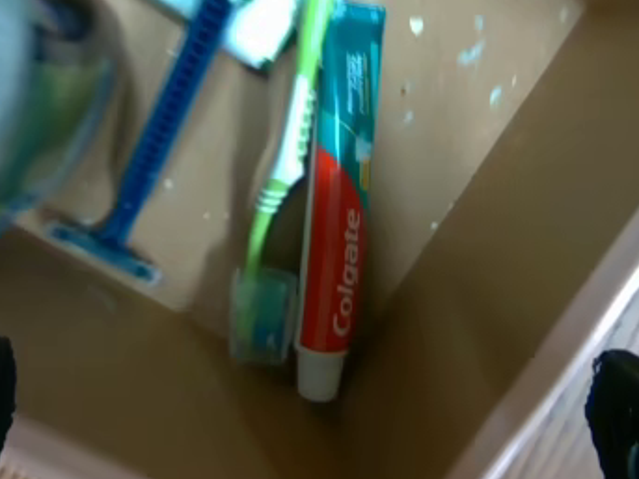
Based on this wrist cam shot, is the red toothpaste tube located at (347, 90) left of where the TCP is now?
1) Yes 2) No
2
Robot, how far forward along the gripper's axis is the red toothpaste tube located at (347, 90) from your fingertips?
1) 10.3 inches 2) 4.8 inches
2
